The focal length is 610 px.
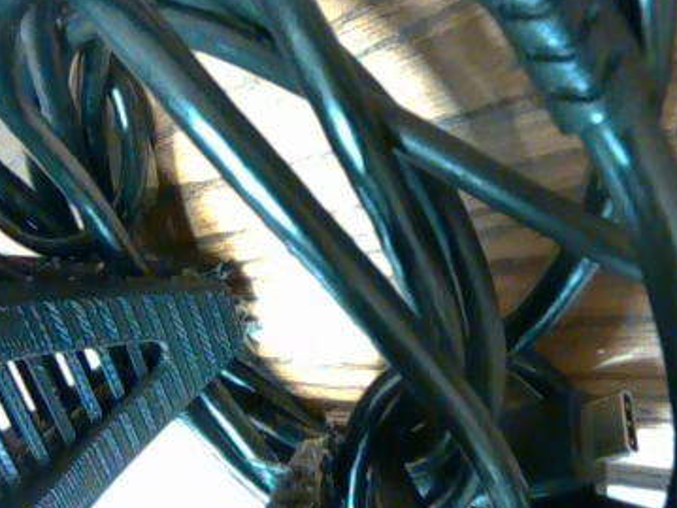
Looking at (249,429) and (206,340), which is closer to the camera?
(206,340)

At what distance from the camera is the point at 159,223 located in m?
0.127

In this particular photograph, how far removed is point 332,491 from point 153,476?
0.498ft

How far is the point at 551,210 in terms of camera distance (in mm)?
66

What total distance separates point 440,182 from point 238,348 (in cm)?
6.5

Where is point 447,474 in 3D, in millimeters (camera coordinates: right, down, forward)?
(16, 32, 87)

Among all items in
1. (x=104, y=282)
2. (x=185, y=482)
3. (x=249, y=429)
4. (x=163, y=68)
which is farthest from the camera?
(x=185, y=482)

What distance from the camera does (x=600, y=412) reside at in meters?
0.086

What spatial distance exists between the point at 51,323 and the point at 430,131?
0.220 feet

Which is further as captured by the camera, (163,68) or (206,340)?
(206,340)

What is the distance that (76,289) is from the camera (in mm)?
102

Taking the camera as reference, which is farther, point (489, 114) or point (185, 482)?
point (185, 482)

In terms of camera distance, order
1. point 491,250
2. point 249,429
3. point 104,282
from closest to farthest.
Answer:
point 491,250, point 104,282, point 249,429

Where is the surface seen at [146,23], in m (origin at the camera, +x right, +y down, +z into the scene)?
(-0.019, -0.023, 0.062)

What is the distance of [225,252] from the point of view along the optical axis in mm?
120

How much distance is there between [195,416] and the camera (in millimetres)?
135

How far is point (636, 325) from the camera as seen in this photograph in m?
0.080

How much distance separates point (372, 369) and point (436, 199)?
2.00 inches

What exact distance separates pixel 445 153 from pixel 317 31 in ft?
0.062

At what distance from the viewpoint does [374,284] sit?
0.214 feet

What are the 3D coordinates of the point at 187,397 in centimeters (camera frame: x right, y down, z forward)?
(-2.8, 2.7, 11.7)

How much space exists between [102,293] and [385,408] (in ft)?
0.169

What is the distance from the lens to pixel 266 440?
0.140 m
